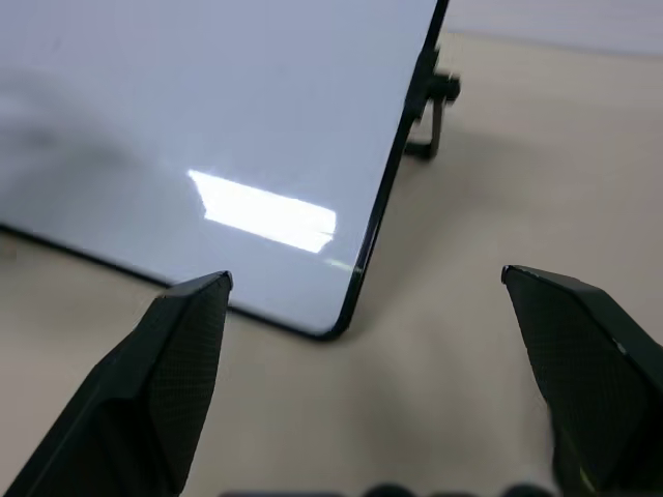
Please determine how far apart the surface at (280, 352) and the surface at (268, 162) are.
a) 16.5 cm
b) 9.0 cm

b

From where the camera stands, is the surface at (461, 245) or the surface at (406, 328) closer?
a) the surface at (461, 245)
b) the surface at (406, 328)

b

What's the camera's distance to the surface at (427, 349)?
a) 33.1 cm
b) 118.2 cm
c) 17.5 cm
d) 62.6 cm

c

